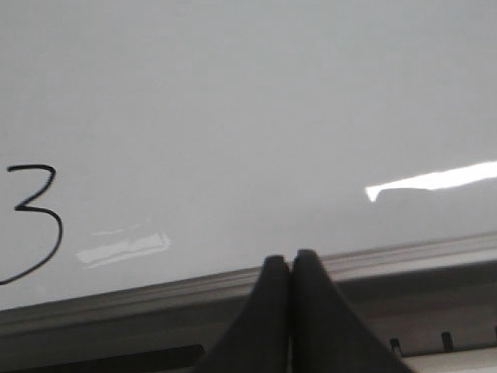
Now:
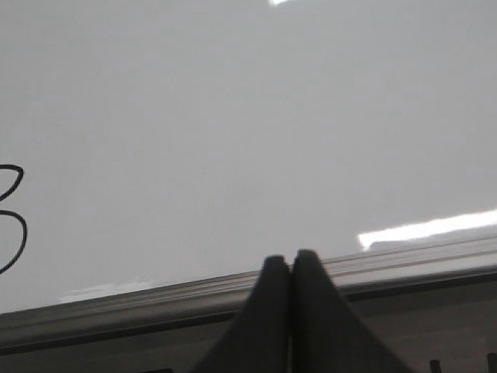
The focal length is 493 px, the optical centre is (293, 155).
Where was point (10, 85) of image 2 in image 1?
[33, 86]
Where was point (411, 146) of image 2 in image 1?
[424, 143]
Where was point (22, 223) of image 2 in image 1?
[57, 220]
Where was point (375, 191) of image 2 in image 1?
[389, 187]
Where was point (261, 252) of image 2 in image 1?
[282, 245]
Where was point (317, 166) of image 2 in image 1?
[334, 163]
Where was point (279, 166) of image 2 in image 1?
[297, 163]
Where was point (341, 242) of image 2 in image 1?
[356, 238]
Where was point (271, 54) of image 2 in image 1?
[285, 53]
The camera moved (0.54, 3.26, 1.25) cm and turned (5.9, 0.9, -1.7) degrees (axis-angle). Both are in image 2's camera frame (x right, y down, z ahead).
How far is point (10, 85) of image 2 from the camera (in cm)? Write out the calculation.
In image 1: (33, 86)
Lens distortion: small
Corrected for the turn = (33, 86) rotated by (-5.9, -0.9, 1.7) degrees = (27, 129)
Parallax in y = 129 - 85 = 44 px
Pixels from centre = 129 - 155 = -26 px
Depth = (focal length × move down - pixels from centre × move ahead) / parallax = (493 × 3.26 - (-26) × 1.25) / 44 = (1607.18 - (-32.5)) / 44 = 1639.68 / 44 = 37.3 cm
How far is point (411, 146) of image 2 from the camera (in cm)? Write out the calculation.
In image 1: (424, 143)
Lens distortion: small
Corrected for the turn = (424, 143) rotated by (-5.9, -0.9, 1.7) degrees = (416, 198)
Parallax in y = 198 - 146 = 52 px
Pixels from centre = 198 - 155 = 43 px
Depth = (focal length × move down - pixels from centre × move ahead) / parallax = (493 × 3.26 - 43 × 1.25) / 52 = (1607.18 - 53.75) / 52 = 1553.43 / 52 = 29.9 cm
